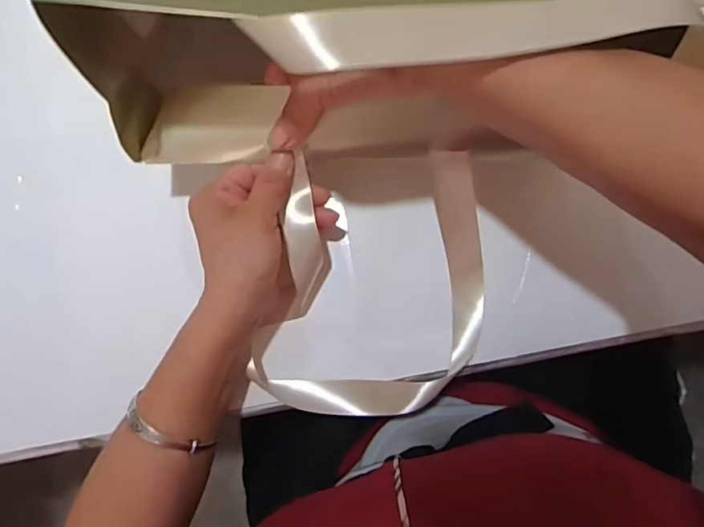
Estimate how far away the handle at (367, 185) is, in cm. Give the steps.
Edges: (364, 161), (364, 416)
Actual size ≈ 17.9 cm
Apparent size = 416 - 161 = 255 px
Focal length ≈ 520 px
Distance from the camera = focal length × actual size / apparent size = 520 × 17.9 / 255 = 36.5 cm
